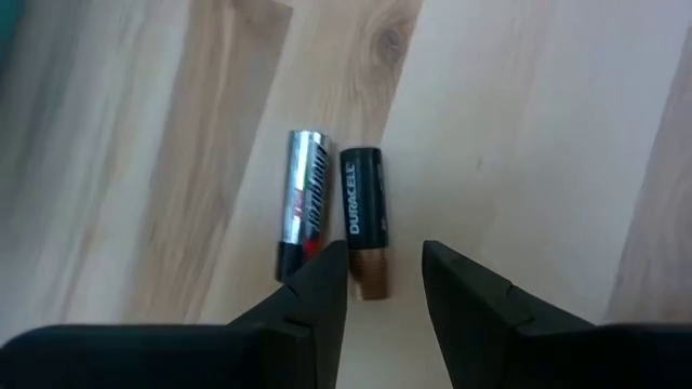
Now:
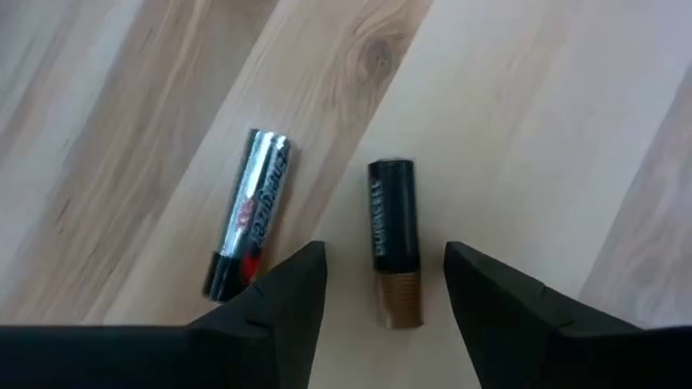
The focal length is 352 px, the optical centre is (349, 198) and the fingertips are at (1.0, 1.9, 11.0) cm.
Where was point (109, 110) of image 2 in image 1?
[173, 142]
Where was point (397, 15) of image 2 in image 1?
[397, 5]
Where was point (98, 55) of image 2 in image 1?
[158, 96]
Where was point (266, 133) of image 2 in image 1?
[303, 132]
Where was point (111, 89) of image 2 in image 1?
[172, 121]
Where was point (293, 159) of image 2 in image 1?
[331, 150]
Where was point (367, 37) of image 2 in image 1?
[374, 29]
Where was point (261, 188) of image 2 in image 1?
[308, 179]
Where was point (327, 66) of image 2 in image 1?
[344, 62]
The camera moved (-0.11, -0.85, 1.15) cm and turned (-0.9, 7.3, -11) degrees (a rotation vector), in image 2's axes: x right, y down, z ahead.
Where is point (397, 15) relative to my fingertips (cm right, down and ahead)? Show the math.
Same point in image 1: (397, 5)
Lens distortion: small
Corrected for the turn = (397, 5) rotated by (0.9, -7.3, 11) degrees = (388, 9)
Shift in x = 388 - 397 = -9 px, too small to triangulate
Depth by eye ≈ 10.6 cm
Right of the camera = (x - centre x) * depth / focal length = (397 - 349) * 10.6 / 352 = 1.4 cm
Down from the camera = (y - centre y) * depth / focal length = (15 - 198) * 10.6 / 352 = -5.5 cm
From the fingertips = (right, down, depth) - fingertips = (1.4, -5.5, 10.6) - (1.0, 1.9, 11.0) = (0.4, -7.4, -0.4) cm
Is that point where the fingertips would close? no
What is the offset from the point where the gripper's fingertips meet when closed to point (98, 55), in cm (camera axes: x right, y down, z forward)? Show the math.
Same point in image 1: (158, 96)
Lens distortion: small
Corrected for the turn = (158, 96) rotated by (0.9, -7.3, 11) degrees = (121, 40)
Shift in x = 121 - 98 = 23 px
Pixels from centre = 121 - 349 = -228 px
Depth = (focal length * move right - pixels from centre * move ahead) / shift = (352 * (-0.11) - (-228) * 1.15) / 23 = (-38.72 - (-262.2)) / 23 = 223.48 / 23 = 9.7 cm
Right of the camera = (x - centre x) * depth / focal length = (98 - 349) * 9.7 / 352 = -6.9 cm
Down from the camera = (y - centre y) * depth / focal length = (55 - 198) * 9.7 / 352 = -3.9 cm
From the fingertips = (right, down, depth) - fingertips = (-6.9, -3.9, 9.7) - (1.0, 1.9, 11.0) = (-7.9, -5.8, -1.3) cm
Is that point where the fingertips would close? no
